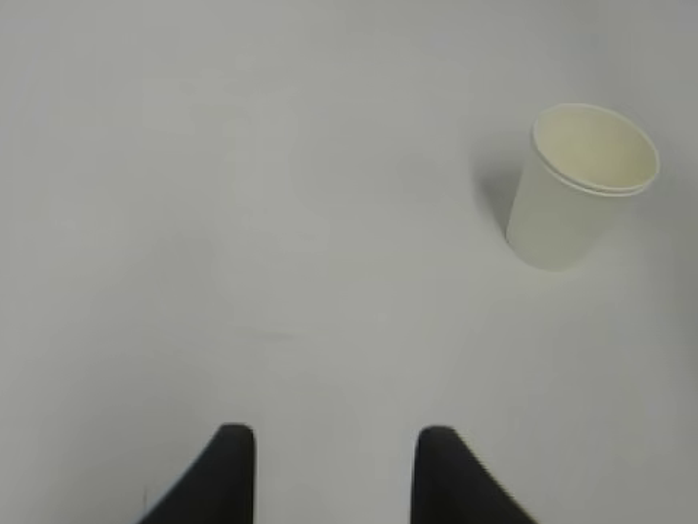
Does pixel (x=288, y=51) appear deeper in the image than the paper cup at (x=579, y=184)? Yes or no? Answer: yes
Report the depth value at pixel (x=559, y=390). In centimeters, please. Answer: It's roughly 40.2 centimeters from the lens.
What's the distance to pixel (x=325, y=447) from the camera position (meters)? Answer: Approximately 0.361 meters.
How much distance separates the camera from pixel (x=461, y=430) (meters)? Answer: The camera is 0.378 meters from pixel (x=461, y=430).
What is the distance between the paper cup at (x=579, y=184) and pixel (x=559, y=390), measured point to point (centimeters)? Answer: The distance is about 11.5 centimeters.
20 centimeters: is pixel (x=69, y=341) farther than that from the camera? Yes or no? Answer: yes
